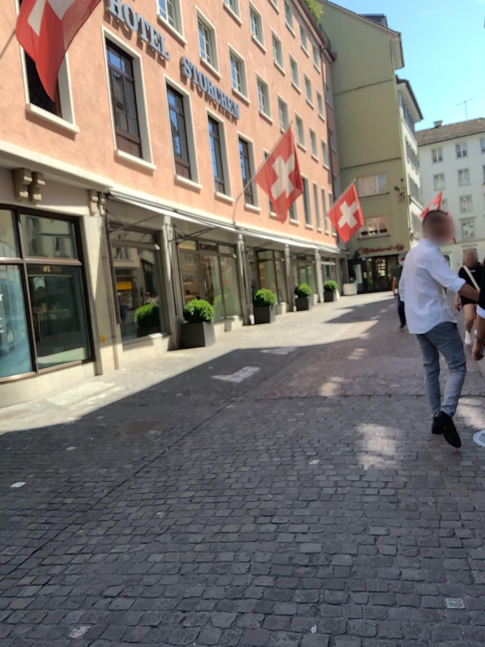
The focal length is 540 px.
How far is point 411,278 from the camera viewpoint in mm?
4109

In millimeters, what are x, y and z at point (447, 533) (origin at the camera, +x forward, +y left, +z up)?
(2684, -1007, -1046)

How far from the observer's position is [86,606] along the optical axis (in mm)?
2385

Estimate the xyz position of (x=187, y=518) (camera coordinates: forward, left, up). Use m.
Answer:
(3.20, 0.33, -1.16)

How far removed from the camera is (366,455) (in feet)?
13.0

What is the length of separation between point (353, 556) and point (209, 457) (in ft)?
6.35

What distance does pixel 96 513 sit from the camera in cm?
346

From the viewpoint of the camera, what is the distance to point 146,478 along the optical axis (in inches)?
158

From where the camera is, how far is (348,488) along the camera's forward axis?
3.38 m

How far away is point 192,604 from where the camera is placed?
2293 mm

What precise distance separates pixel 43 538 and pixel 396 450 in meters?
2.47

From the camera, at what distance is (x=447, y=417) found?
411 cm

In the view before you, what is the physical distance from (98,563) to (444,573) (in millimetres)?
1670

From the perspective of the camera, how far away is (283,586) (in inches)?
92.2

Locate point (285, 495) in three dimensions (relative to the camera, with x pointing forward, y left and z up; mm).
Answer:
(3363, -260, -1076)

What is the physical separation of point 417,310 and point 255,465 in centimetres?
167
